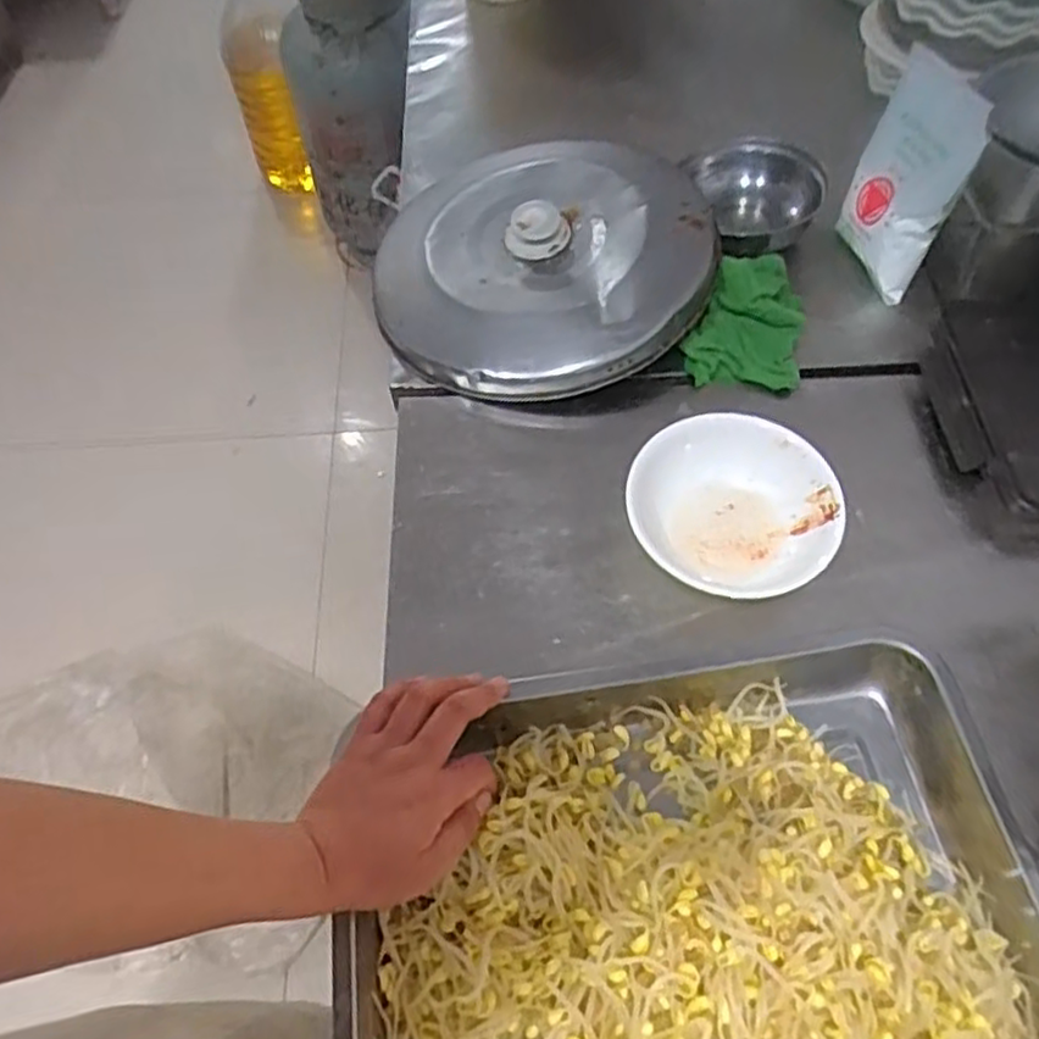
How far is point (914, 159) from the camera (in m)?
0.730
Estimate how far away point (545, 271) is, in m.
0.715
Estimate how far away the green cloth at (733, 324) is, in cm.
73.8
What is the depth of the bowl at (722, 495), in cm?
60.6
